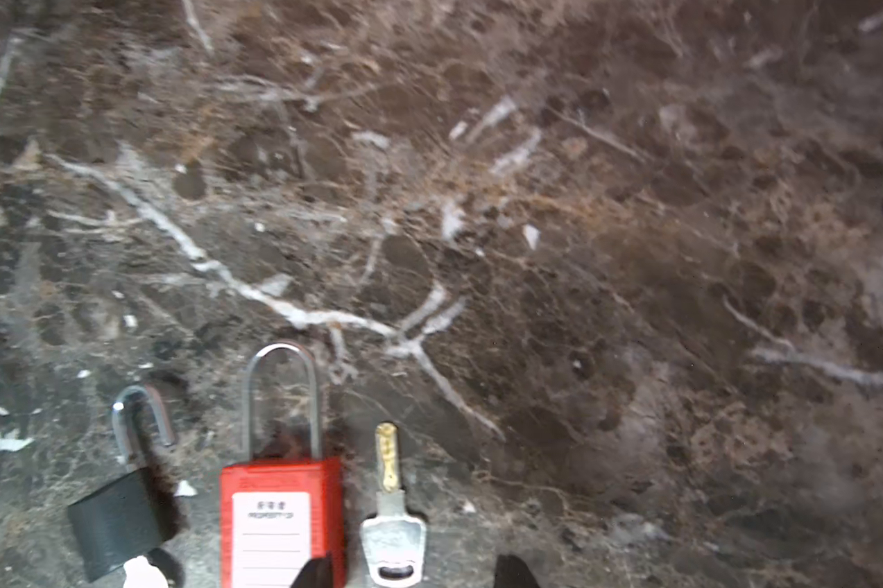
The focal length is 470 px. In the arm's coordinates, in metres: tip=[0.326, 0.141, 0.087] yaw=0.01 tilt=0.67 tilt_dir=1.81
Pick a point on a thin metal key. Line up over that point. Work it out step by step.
Thin metal key: pixel (394, 532)
Spot straight below the gripper: (442, 501)
Offset right in the image ≈ -0.017 m
Offset up in the image ≈ -0.010 m
Image right, in the arm's axes = (cos(yaw), sin(yaw)) = (cos(0.01), sin(0.01)) = (1.000, 0.010)
Image up, in the arm's axes = (-sin(yaw), cos(yaw)) = (-0.010, 1.000)
Move = offset right * image right + offset up * image up = -0.017 * (1.000, 0.010) + (-0.010) * (-0.010, 1.000) = (-0.017, -0.010) m
New position = tip + move = (0.326, 0.141) + (-0.017, -0.010) = (0.309, 0.131) m
Length of the move = sqrt((-0.017)^2 + (-0.010)^2) = 0.01972 m
Lined up before moving (within 0.02 m)? 0.01972 < 0.02, so yes
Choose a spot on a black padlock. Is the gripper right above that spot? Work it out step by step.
Black padlock: pixel (121, 518)
Spot straight below the gripper: (442, 501)
Offset right in the image ≈ -0.121 m
Offset up in the image ≈ -0.007 m
Image right, in the arm's axes = (cos(yaw), sin(yaw)) = (cos(0.01), sin(0.01)) = (1.000, 0.010)
Image up, in the arm's axes = (-sin(yaw), cos(yaw)) = (-0.010, 1.000)
Move = offset right * image right + offset up * image up = -0.121 * (1.000, 0.010) + (-0.007) * (-0.010, 1.000) = (-0.121, -0.008) m
New position = tip + move = (0.326, 0.141) + (-0.121, -0.008) = (0.205, 0.133) m
Length of the move = sqrt((-0.121)^2 + (-0.008)^2) = 0.121 m
Lined up (within 0.02 m)? 0.121 >= 0.02, so no
